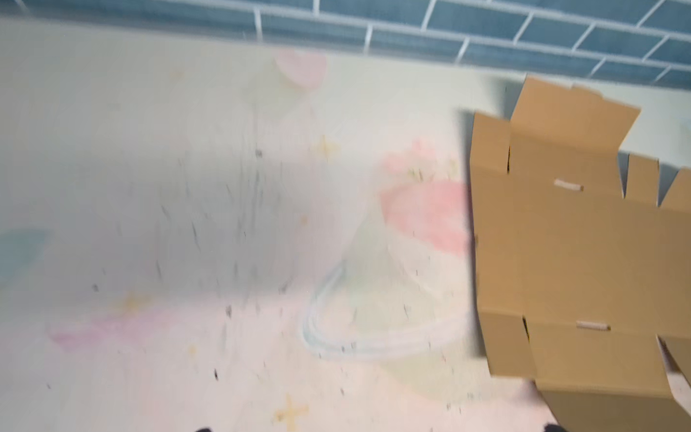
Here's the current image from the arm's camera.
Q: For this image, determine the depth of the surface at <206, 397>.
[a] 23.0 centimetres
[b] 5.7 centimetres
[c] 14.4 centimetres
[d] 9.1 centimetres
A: a
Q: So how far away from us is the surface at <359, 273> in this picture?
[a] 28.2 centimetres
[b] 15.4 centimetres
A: a
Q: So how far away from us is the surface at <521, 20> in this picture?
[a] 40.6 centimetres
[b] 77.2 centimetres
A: a
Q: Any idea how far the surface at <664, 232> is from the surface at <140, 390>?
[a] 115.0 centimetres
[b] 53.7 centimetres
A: b
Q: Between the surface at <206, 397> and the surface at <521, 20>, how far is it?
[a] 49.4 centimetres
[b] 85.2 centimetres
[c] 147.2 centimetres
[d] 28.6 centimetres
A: a
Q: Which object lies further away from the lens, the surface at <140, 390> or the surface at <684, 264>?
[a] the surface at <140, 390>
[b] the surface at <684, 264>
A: b
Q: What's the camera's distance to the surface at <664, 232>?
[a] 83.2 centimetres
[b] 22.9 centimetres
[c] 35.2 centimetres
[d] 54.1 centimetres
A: c
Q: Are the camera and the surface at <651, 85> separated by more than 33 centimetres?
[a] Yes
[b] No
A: a
